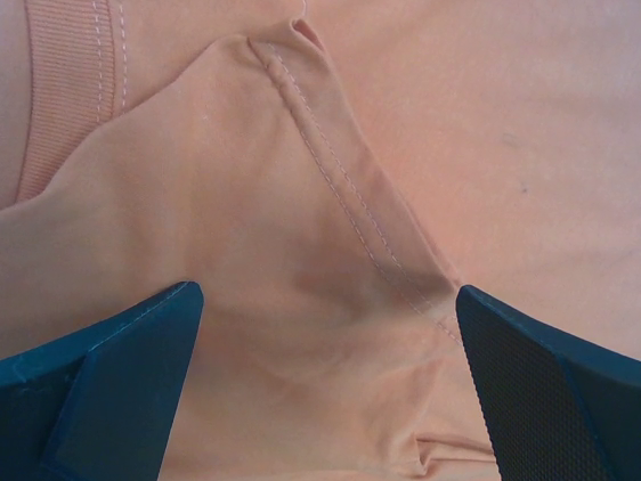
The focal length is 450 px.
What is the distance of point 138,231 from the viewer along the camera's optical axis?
0.14m

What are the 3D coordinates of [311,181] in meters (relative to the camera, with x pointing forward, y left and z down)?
(0.151, 0.003, -0.020)

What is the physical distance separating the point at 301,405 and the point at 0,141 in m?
0.13

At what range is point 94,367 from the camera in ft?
0.28

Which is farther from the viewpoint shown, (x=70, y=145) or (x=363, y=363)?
(x=363, y=363)

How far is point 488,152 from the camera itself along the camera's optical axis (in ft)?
0.57

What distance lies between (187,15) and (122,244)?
0.235ft

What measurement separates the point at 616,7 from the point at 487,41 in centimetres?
6.7

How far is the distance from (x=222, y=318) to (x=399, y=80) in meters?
0.10

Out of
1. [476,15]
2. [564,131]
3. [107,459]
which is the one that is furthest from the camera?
[564,131]

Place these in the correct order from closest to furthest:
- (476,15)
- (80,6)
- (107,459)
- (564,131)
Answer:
(107,459) < (80,6) < (476,15) < (564,131)

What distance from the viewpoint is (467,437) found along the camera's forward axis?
20.5cm

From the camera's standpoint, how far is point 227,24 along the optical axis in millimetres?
137

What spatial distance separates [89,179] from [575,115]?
0.611 ft

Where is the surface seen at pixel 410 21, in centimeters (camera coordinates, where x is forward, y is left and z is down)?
(15.6, -3.2, -7.7)

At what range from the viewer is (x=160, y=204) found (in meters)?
0.14

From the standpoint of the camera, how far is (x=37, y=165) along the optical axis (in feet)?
0.42

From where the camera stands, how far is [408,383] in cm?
18.5

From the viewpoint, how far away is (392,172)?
161 mm

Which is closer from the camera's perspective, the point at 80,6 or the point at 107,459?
the point at 107,459

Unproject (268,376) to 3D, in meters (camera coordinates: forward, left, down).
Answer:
(0.167, 0.019, 0.051)

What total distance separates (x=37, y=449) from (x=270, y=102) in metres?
0.11

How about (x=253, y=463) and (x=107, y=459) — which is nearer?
(x=107, y=459)
